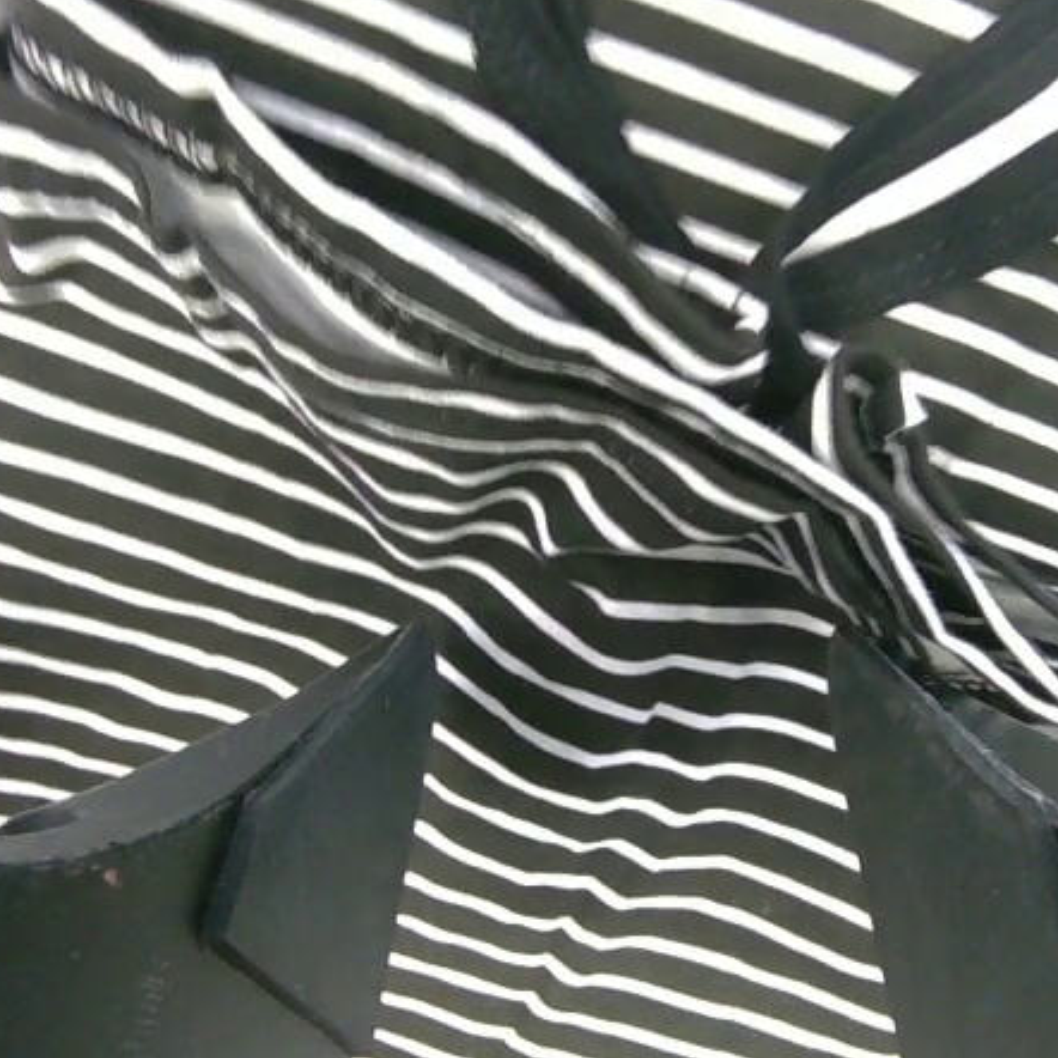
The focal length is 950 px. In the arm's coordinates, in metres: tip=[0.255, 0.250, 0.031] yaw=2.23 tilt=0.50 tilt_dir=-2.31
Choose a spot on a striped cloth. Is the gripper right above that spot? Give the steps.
Striped cloth: pixel (645, 319)
Spot straight below the gripper: (636, 619)
Offset right in the image ≈ 0.002 m
Offset up in the image ≈ 0.052 m
Image right, in the arm's axes = (cos(yaw), sin(yaw)) = (cos(2.23), sin(2.23)) = (-0.612, 0.790)
Image up, in the arm's axes = (-sin(yaw), cos(yaw)) = (-0.790, -0.612)
Move = offset right × image right + offset up × image up = 0.002 × (-0.612, 0.790) + 0.052 × (-0.790, -0.612) = (-0.042, -0.030) m
Goal = tip + move = (0.255, 0.250) + (-0.042, -0.030) = (0.213, 0.220) m
Distance to move = √((-0.042)² + (-0.030)²) = 0.052 m
Lined up (within 0.02 m)? 0.052 ≥ 0.02, so no
